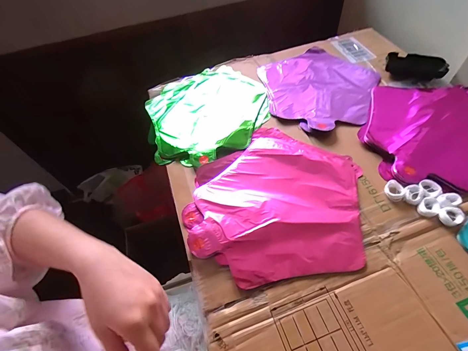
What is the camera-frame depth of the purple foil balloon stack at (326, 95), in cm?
51.9
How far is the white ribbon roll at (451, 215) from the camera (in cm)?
34.3
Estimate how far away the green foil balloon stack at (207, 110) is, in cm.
51.0
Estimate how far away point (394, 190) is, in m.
0.360
